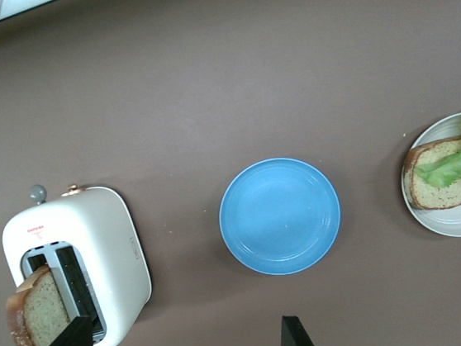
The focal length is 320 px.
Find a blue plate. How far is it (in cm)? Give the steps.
Pixel: (279, 215)
Opposite edges: (226, 243), (334, 189)
Span in pixels = √((334 - 226)² + (243 - 189)²) = 121 px
True span ≈ 19.9 cm
Depth = focal length × true span / span in pixels = 320 × 19.9 / 121 = 52.6 cm
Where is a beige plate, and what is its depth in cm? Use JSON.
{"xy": [446, 221], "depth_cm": 52.7}
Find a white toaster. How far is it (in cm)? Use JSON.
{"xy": [98, 239], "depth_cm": 43.0}
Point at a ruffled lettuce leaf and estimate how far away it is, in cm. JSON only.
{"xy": [450, 166], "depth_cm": 48.2}
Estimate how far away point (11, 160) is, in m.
0.571
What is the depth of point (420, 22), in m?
0.492
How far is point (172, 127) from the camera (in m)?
0.543
